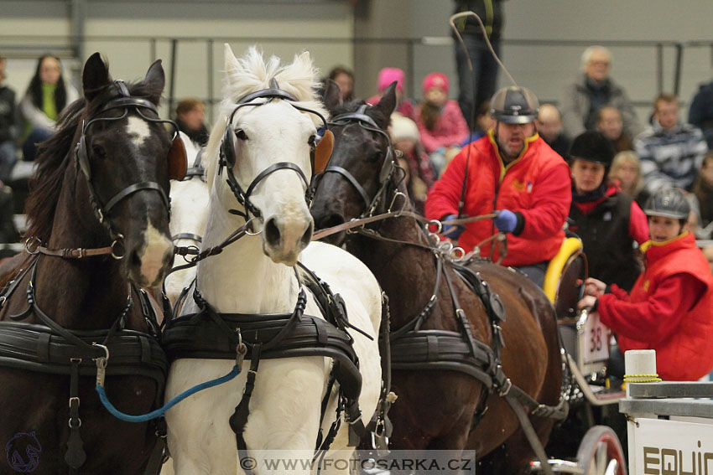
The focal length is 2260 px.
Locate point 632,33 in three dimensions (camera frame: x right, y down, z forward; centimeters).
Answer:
(319, -235, 2603)

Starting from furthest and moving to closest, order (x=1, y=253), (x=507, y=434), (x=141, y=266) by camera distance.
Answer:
(x=1, y=253)
(x=507, y=434)
(x=141, y=266)

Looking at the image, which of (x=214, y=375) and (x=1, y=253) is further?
(x=1, y=253)

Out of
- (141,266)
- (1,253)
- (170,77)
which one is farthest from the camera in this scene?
(170,77)

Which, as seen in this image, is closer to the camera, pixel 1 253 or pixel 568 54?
pixel 1 253

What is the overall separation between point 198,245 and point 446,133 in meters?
9.63

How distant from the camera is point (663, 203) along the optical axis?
1299 cm

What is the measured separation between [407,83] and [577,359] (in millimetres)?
10930

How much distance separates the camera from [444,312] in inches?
409

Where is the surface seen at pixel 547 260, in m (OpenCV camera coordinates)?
(1.14, 0.14, 13.52)

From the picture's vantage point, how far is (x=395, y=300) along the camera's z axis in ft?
33.3

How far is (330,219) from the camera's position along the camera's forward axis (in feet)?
31.3

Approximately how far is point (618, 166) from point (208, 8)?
322 inches

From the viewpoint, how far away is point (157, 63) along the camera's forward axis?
25.9 ft

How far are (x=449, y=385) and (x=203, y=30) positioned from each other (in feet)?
52.1

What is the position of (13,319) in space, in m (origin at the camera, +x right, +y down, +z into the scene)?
(-1.14, 0.27, 7.48)

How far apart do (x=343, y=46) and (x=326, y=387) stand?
58.7 feet

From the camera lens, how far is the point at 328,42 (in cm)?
2441

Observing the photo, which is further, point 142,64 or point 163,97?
point 142,64

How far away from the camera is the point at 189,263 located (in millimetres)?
7746

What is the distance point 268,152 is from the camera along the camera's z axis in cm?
708

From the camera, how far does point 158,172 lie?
7152 mm

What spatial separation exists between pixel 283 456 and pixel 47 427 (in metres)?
0.77
